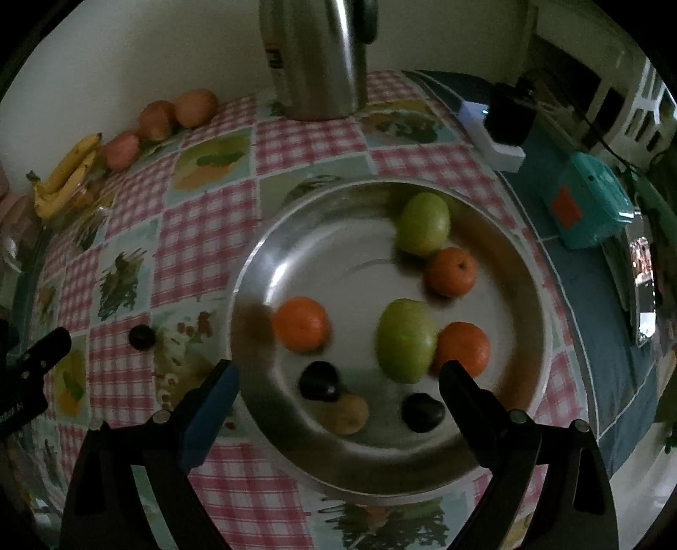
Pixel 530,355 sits 145 millimetres from the camera.
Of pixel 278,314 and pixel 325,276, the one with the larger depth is pixel 325,276.
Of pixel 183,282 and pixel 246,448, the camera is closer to pixel 246,448.
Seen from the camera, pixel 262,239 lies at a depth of 183 millimetres.
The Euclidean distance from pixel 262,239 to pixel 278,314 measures 58 millimetres.
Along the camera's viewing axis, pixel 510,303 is 171 millimetres out.
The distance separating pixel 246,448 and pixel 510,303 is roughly 231 millimetres.
